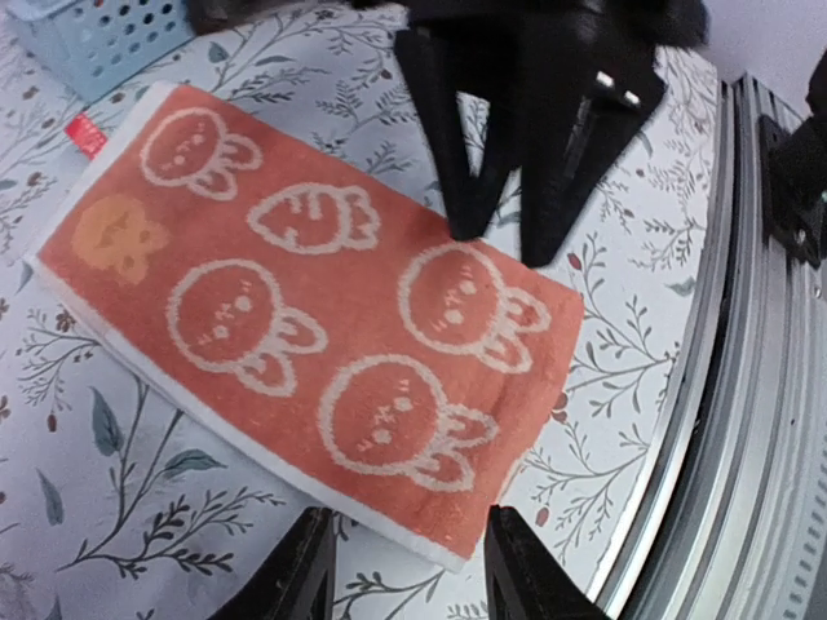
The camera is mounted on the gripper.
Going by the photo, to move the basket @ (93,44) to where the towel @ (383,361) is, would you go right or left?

right

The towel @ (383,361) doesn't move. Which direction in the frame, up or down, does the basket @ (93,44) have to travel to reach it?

down

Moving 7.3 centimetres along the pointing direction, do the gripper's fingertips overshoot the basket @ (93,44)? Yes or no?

no

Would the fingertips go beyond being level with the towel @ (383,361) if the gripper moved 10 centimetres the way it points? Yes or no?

yes

